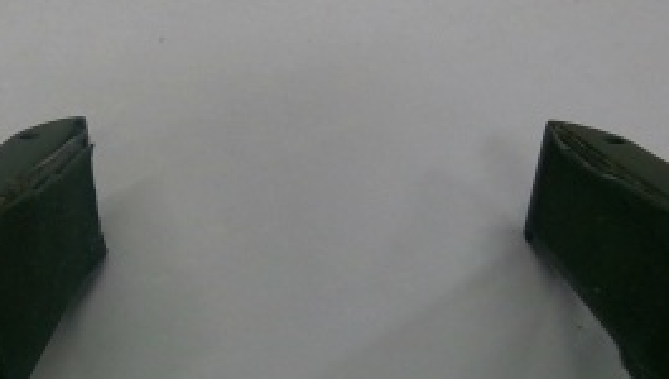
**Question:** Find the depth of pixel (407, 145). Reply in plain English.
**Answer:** Along the camera's viewing axis, pixel (407, 145) is 110mm out.

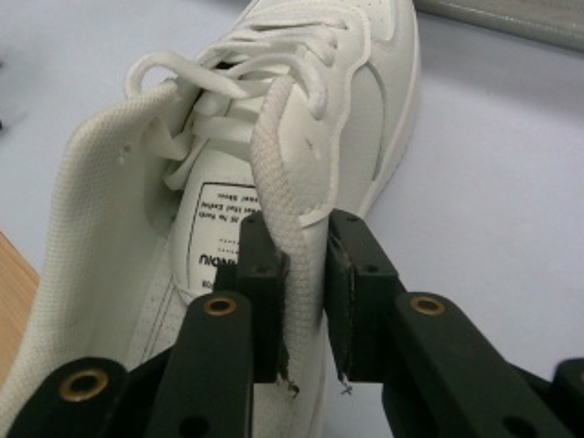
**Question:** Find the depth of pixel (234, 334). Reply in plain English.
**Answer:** Along the camera's viewing axis, pixel (234, 334) is 62mm out.

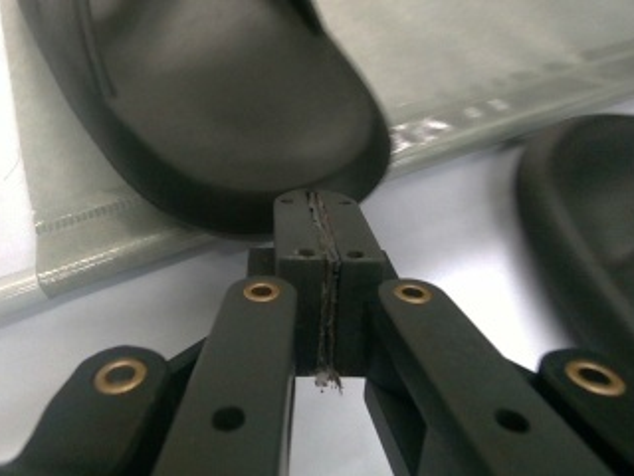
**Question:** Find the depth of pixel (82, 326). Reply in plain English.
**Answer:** Along the camera's viewing axis, pixel (82, 326) is 124mm out.

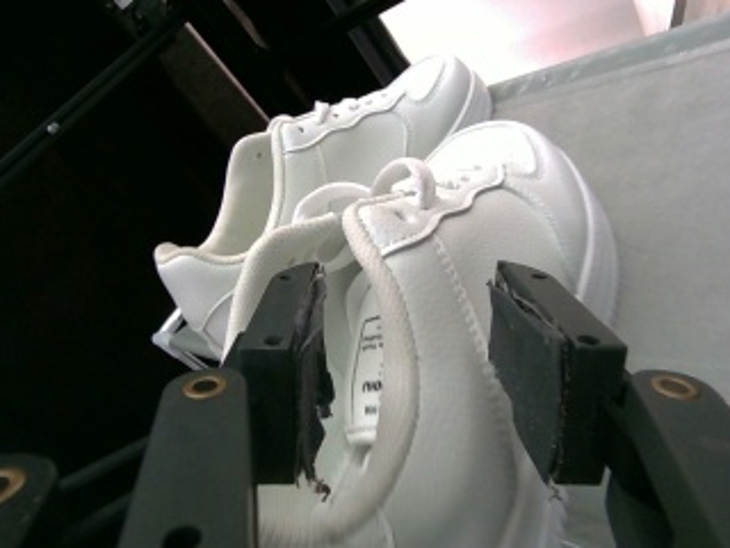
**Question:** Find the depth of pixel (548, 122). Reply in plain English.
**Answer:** Along the camera's viewing axis, pixel (548, 122) is 309mm out.

